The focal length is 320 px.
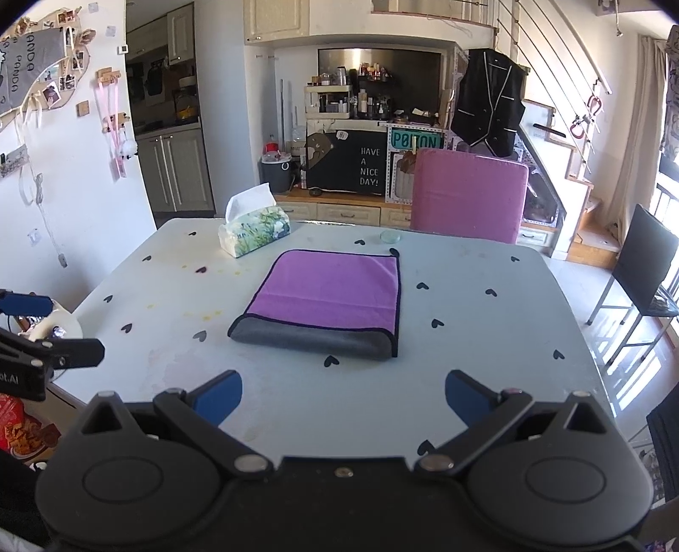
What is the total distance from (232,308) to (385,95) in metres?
2.06

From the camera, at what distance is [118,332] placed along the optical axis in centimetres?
55.0

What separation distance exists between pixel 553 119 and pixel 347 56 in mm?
1615

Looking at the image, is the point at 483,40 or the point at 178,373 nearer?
the point at 178,373

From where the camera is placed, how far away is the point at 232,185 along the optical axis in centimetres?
239.0

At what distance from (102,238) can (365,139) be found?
70.31 inches

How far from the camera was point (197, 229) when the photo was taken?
90.2 cm

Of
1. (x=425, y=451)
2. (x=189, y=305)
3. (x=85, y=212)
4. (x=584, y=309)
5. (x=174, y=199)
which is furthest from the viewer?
(x=174, y=199)

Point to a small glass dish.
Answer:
(389,236)

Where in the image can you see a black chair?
(645, 267)

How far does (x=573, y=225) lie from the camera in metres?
2.01

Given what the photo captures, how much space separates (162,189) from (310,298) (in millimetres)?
2704

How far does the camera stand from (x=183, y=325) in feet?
1.90

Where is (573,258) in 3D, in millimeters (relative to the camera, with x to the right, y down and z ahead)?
(1939, -303, 2156)

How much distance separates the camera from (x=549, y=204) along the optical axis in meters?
1.98

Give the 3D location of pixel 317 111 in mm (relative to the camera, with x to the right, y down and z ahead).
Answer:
(-203, -1332, 2026)

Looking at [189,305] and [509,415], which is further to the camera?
[189,305]

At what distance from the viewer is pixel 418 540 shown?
0.04m

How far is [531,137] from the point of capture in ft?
5.58
